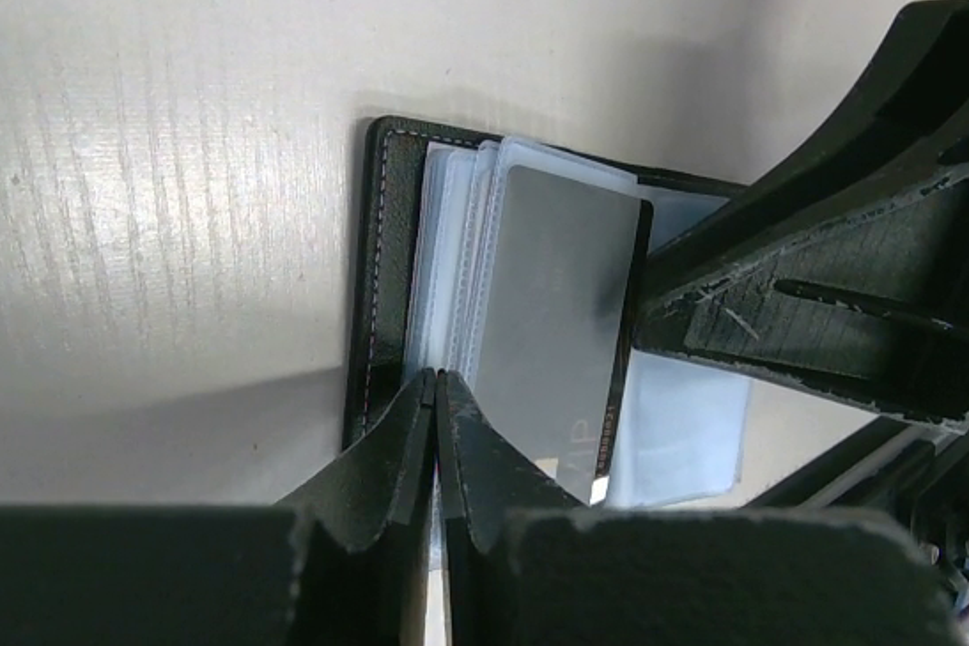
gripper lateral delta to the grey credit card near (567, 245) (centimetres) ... 3.0 to the right
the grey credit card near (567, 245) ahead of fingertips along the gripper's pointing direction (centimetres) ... 2.9
